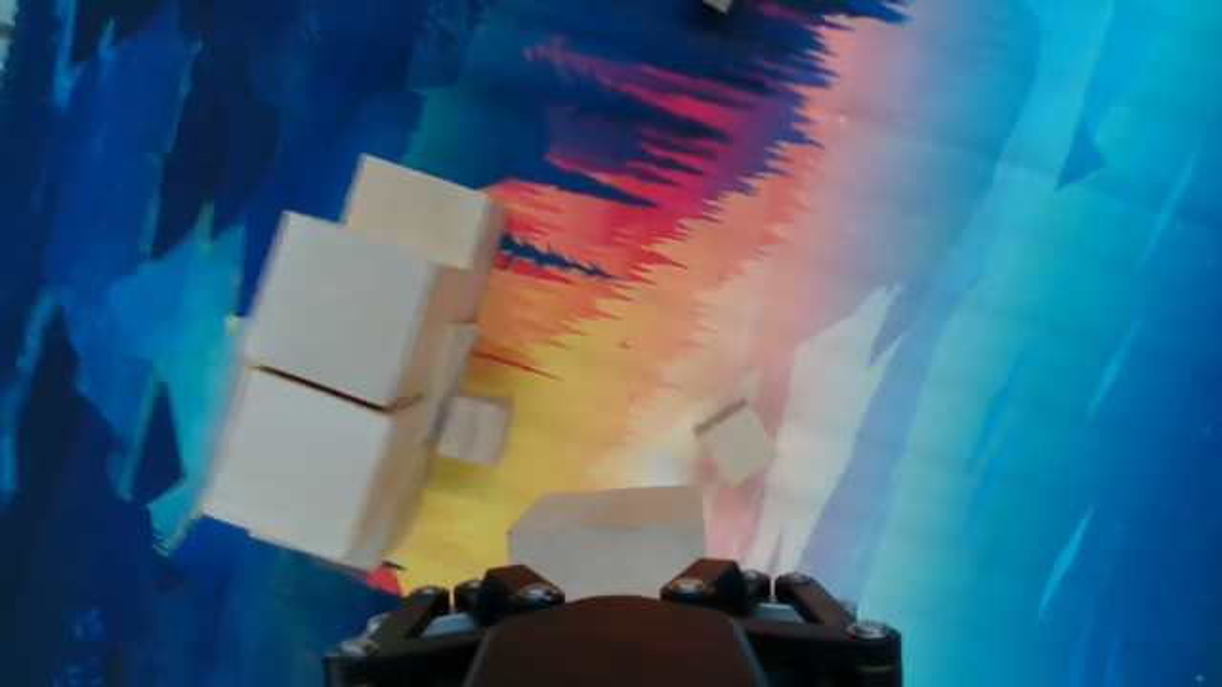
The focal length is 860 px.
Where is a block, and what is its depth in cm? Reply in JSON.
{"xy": [736, 437], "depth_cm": 42.1}
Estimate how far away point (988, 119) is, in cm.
43.8
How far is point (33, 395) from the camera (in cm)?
45.6
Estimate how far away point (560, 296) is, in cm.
44.8
